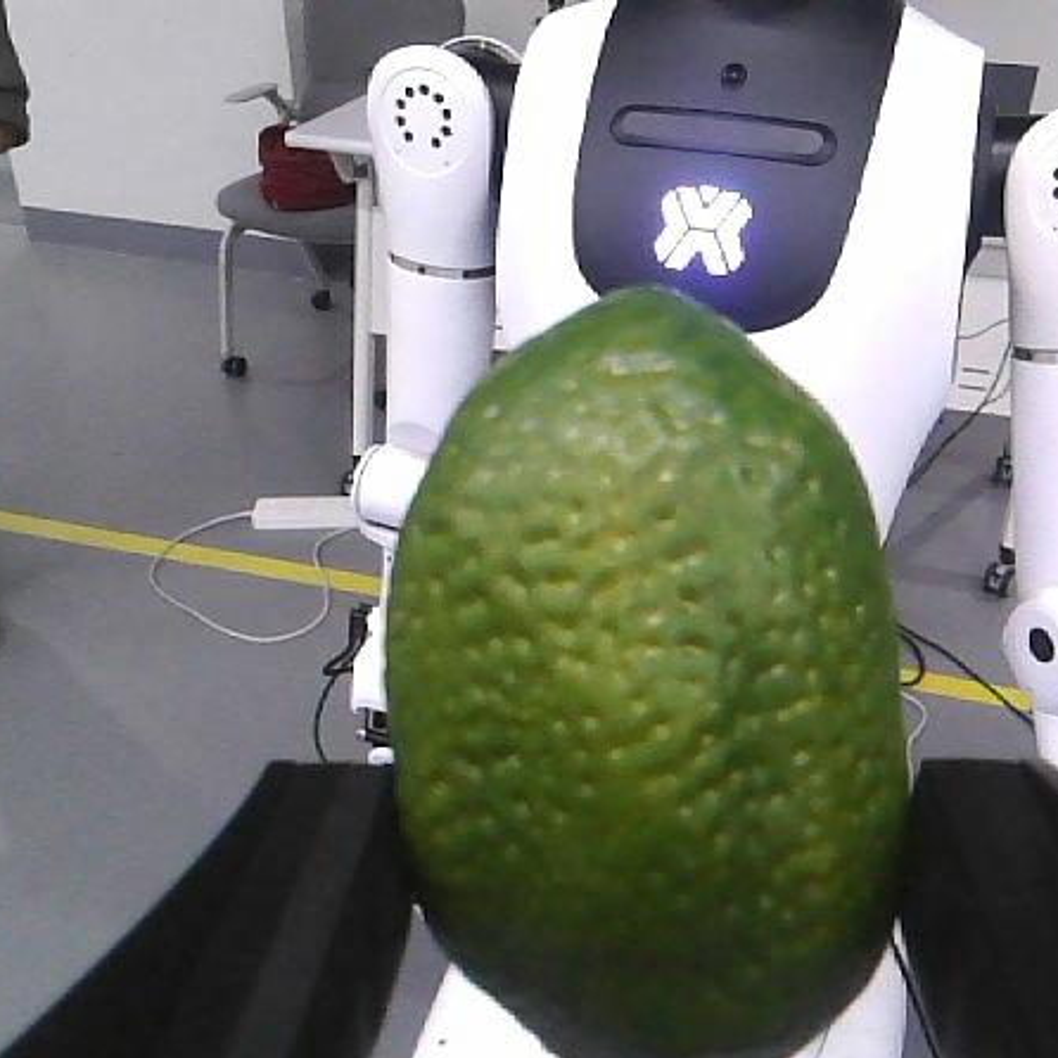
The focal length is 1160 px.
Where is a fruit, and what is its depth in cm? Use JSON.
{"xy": [644, 658], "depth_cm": 10.3}
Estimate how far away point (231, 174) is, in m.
3.71
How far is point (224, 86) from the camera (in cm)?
355.7
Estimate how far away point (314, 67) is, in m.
3.17
